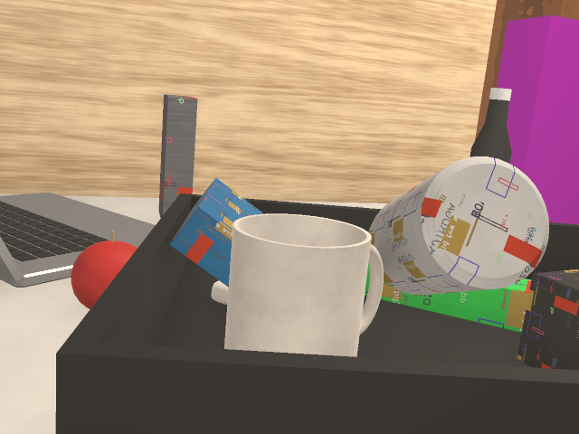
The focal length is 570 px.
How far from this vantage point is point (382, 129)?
1.094 metres

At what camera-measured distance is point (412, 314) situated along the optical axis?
1.754ft

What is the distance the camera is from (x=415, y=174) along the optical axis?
3.746 ft

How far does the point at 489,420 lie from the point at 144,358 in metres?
0.161

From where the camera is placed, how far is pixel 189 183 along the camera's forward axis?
787mm

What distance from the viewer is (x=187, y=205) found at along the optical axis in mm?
594

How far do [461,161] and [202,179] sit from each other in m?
0.712

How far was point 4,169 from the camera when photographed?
2.927 feet

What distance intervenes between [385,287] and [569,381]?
0.298 m

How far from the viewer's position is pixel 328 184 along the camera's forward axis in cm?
108.3

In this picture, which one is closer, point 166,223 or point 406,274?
point 406,274

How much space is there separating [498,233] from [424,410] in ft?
0.385

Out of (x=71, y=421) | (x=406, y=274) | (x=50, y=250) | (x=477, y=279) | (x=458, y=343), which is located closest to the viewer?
(x=71, y=421)

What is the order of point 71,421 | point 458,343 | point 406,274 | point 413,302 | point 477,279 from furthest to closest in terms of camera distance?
1. point 413,302
2. point 458,343
3. point 406,274
4. point 477,279
5. point 71,421

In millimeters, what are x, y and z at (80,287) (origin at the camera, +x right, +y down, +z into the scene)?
(-167, 56, 455)

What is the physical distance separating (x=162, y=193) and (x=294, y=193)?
1.045ft

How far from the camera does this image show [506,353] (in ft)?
1.530

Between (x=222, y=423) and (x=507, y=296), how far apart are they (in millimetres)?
341

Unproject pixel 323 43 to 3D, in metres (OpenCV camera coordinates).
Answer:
(0.060, -0.309, 1.017)

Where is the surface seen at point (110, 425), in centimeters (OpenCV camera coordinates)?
(-8.0, 9.3, 25.5)

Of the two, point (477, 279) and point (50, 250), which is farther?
point (50, 250)

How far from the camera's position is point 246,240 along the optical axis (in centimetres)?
33.8
